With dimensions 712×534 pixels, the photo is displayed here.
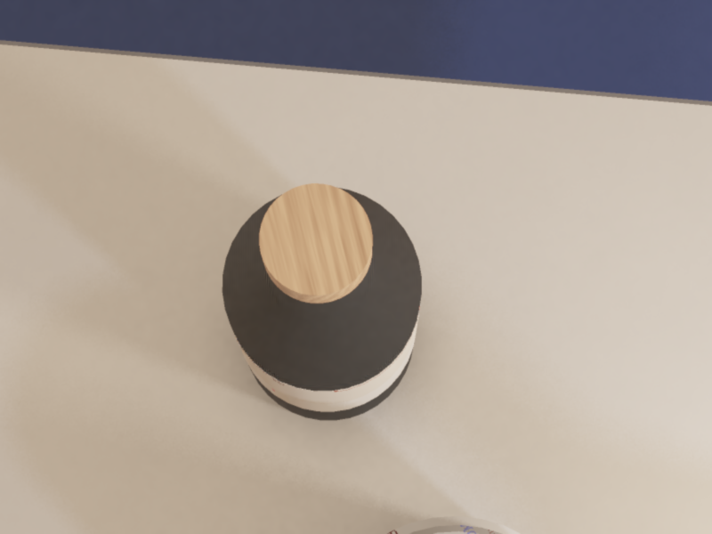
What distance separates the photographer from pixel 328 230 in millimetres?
697

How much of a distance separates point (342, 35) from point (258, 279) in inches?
34.78

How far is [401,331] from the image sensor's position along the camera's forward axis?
781mm

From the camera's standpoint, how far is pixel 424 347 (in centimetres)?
92.5

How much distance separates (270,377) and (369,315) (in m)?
0.069

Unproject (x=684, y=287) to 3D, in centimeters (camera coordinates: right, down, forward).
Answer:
(11.6, 0.7, 92.7)

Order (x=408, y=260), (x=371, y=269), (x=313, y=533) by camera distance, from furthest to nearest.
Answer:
(x=313, y=533) → (x=408, y=260) → (x=371, y=269)

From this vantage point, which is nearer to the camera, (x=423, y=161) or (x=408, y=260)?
(x=408, y=260)

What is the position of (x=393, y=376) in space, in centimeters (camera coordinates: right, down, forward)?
(1.2, 3.6, 86.4)

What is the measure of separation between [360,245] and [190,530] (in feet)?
0.813

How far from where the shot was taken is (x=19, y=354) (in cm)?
92.5

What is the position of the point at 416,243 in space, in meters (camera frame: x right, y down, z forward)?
(0.021, -0.008, 0.930)

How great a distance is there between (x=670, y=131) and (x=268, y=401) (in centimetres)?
17.2

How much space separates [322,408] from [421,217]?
0.315 feet

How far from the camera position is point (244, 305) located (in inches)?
30.37

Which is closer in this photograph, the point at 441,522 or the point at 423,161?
the point at 441,522

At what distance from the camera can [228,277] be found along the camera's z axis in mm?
783

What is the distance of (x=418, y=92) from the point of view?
937 mm

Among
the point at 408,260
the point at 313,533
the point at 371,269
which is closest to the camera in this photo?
the point at 371,269

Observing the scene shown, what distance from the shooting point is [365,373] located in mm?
784

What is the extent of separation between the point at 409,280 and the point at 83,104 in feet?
0.672

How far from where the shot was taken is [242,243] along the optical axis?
779mm

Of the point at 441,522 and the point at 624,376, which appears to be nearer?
the point at 441,522
